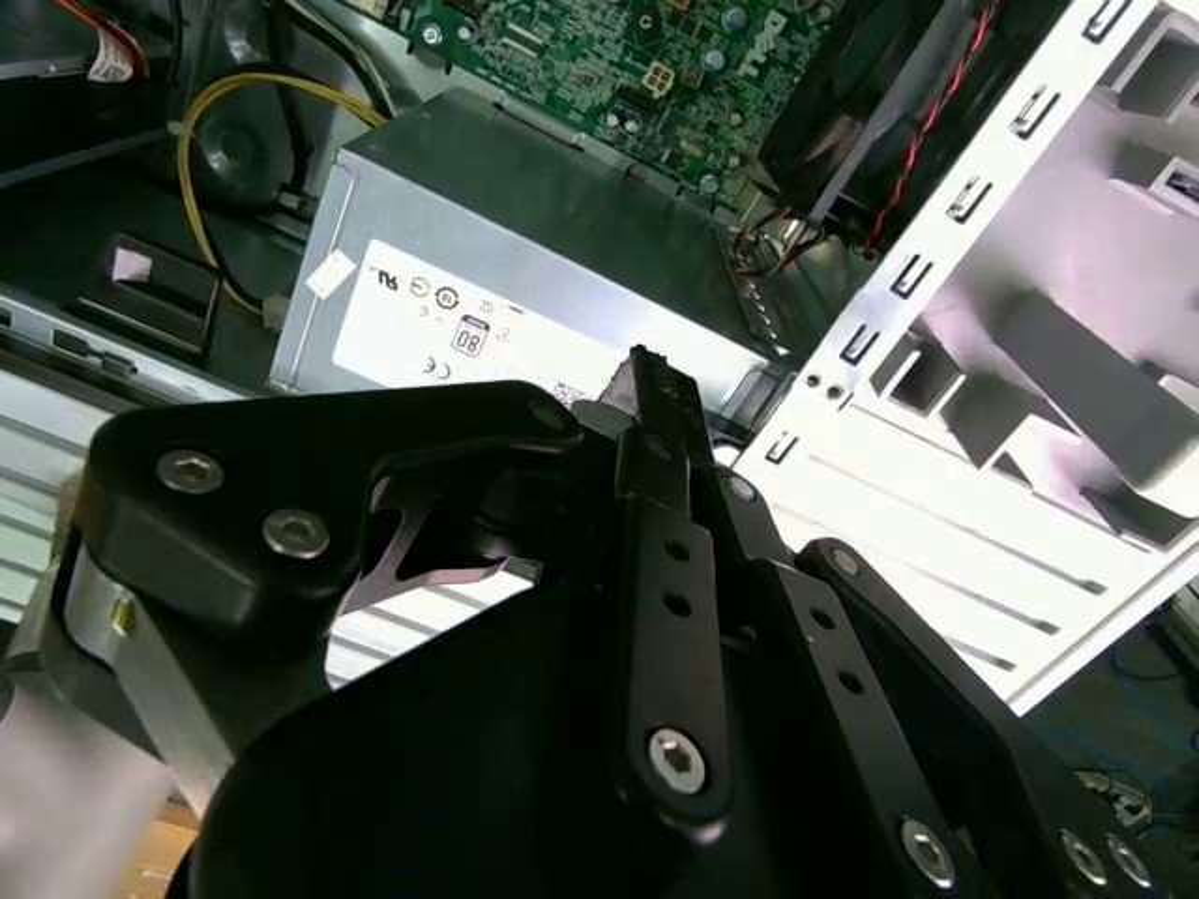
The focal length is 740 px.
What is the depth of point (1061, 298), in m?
0.360
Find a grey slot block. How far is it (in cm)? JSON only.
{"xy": [1113, 403], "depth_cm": 28.3}
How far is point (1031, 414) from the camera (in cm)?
35.0
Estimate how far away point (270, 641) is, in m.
0.072
